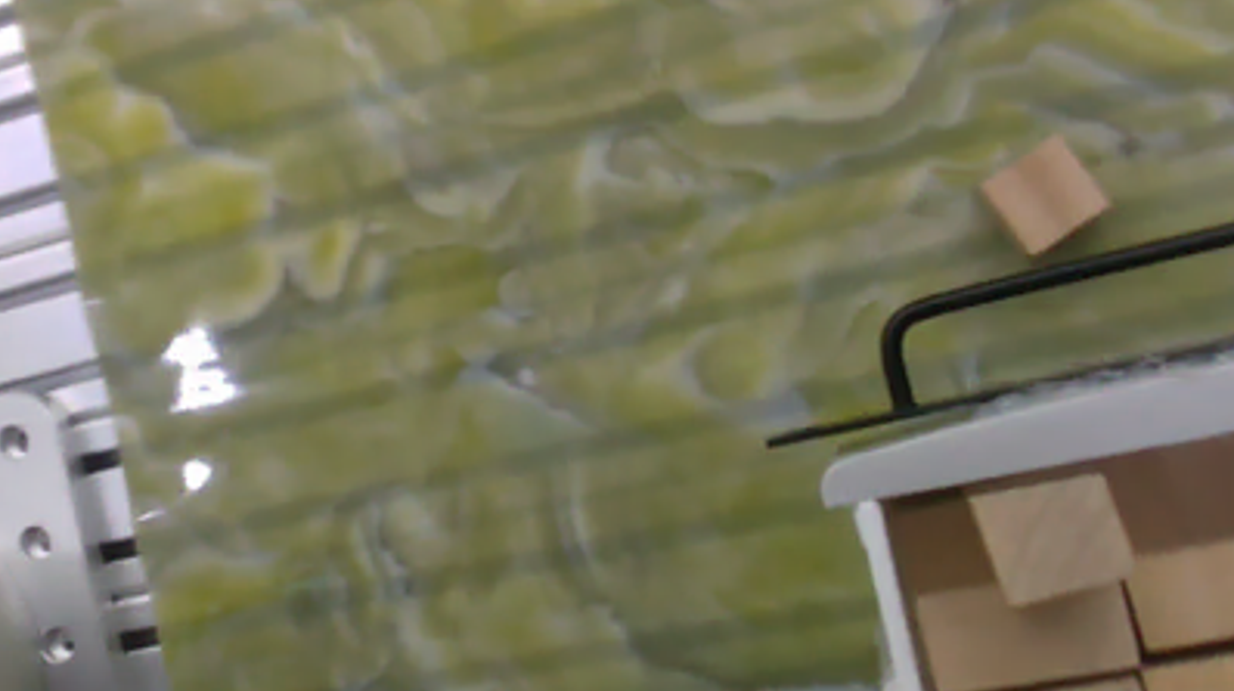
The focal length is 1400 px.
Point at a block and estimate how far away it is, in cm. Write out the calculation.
Position in the image: (1052, 528)
Endpoints: (1040, 480), (1065, 592)
Apparent size = sqrt((1065 - 1040)**2 + (592 - 480)**2) = 115 px
Real size ~ 2.7 cm
Distance = focal length * real size / apparent size = 1400 * 2.7 / 115 = 32.9 cm
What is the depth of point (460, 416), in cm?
56.5
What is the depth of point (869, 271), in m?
0.517
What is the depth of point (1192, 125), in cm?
48.5
